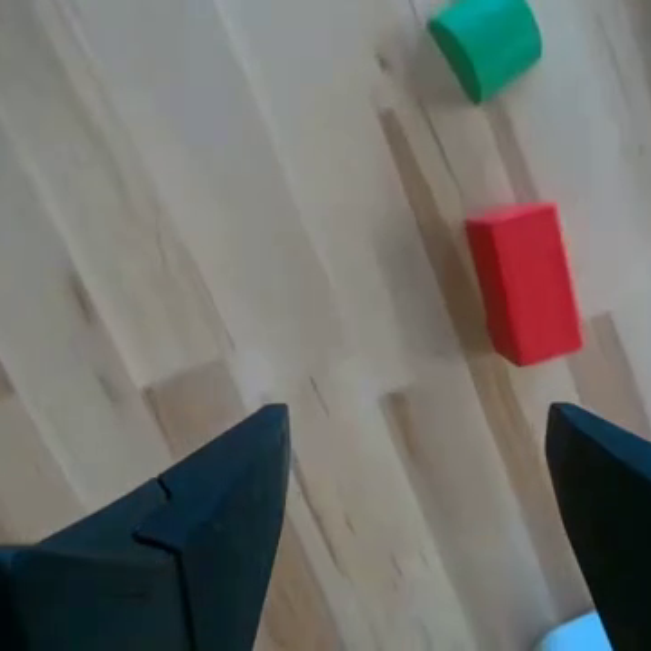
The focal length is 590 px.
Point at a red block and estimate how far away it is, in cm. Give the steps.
Pixel: (516, 234)
Opposite edges: (509, 207), (541, 361)
Span in pixels = sqrt((541 - 509)^2 + (361 - 207)^2) = 157 px
Real span: about 6.3 cm
Depth = focal length * real span / span in pixels = 590 * 6.3 / 157 = 23.7 cm
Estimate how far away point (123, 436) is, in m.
0.25
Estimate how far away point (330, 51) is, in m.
0.23
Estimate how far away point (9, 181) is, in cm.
22.4
